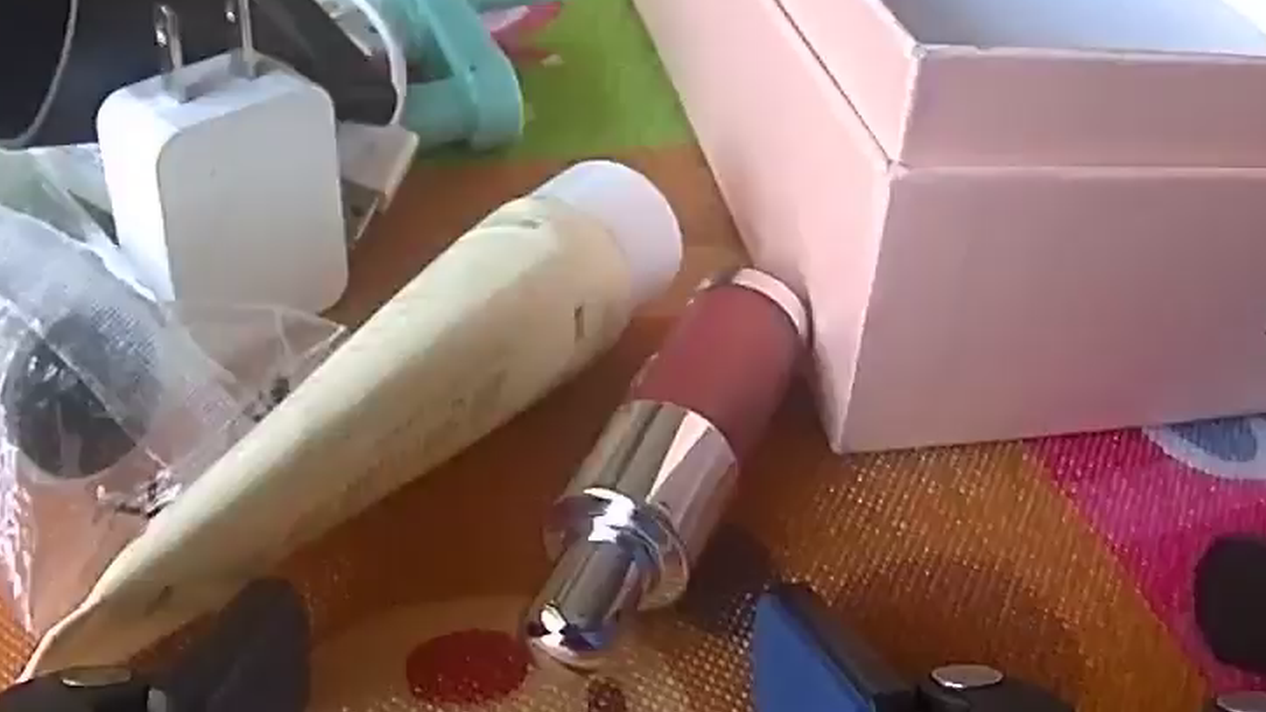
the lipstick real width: 0.019 m.
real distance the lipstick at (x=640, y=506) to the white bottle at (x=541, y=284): 0.041 m.
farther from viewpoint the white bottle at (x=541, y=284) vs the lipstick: The white bottle.
